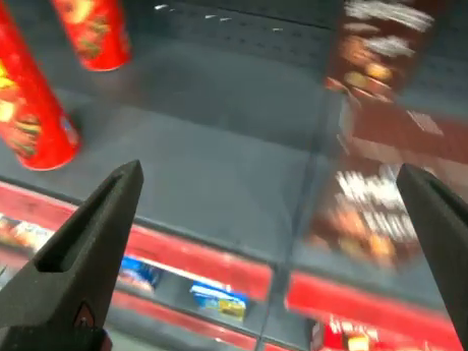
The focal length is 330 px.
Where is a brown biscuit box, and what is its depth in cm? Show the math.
Pixel: (385, 30)
Opposite edges: (338, 32), (418, 51)
Size in the image = √((418 − 338)² + (51 − 32)²) = 82 px
True size ≈ 9.4 cm
Depth = focal length × true size ÷ size in the image = 330 × 9.4 ÷ 82 = 37.8 cm
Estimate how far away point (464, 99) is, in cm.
42.5
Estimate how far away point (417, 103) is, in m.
0.423
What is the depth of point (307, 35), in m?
0.463
